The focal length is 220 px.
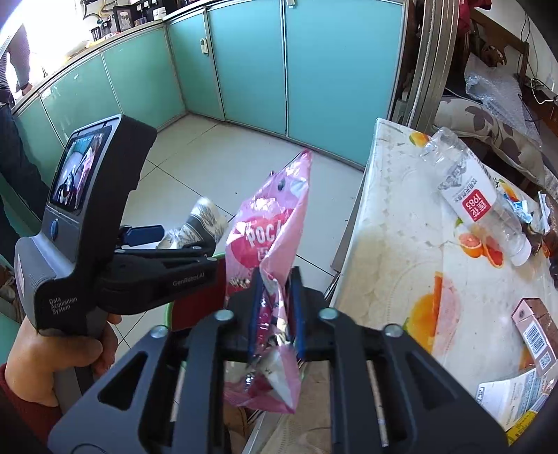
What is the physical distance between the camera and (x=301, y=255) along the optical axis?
0.646 m

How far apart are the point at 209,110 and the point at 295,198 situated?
1270 mm

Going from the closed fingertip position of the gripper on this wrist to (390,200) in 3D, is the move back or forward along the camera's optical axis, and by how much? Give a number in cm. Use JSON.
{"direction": "forward", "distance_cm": 4.7}

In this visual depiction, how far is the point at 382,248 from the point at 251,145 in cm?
94.3

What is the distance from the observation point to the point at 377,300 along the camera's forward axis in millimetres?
127

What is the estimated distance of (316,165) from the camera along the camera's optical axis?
878 millimetres

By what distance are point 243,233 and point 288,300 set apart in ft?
0.167

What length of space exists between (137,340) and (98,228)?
0.675m

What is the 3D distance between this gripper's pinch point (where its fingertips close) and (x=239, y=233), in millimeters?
37

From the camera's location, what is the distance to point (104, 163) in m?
0.067

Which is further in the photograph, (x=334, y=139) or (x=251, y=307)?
(x=334, y=139)

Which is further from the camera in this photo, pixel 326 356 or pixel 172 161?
pixel 172 161

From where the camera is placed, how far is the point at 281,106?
83.7cm

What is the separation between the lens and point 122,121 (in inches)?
2.86

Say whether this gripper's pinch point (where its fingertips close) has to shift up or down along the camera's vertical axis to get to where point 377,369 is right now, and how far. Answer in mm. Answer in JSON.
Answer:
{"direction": "down", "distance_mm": 17}

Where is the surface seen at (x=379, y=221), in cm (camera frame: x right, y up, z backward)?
(8.5, -0.3, -16.4)

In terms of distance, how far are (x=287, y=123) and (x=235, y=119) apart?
34.1 cm

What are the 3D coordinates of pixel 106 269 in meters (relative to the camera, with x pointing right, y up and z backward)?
(-0.077, -0.023, -0.072)

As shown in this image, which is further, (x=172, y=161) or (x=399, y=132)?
(x=172, y=161)

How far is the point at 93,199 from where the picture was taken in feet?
0.208

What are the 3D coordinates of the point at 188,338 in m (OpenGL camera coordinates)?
(-0.034, -0.046, -0.068)

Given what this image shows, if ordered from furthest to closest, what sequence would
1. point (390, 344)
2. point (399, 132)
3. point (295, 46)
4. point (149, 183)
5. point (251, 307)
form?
point (149, 183) > point (295, 46) > point (399, 132) > point (251, 307) > point (390, 344)

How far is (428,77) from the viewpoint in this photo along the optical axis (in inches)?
10.79

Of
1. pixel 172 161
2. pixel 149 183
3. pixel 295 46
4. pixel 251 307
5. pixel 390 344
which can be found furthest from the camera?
pixel 172 161

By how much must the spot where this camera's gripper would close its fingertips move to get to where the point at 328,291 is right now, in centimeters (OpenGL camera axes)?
(14.2, -16.9, -43.8)

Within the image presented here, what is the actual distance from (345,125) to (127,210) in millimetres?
986

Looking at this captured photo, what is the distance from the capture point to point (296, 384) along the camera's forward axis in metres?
0.079
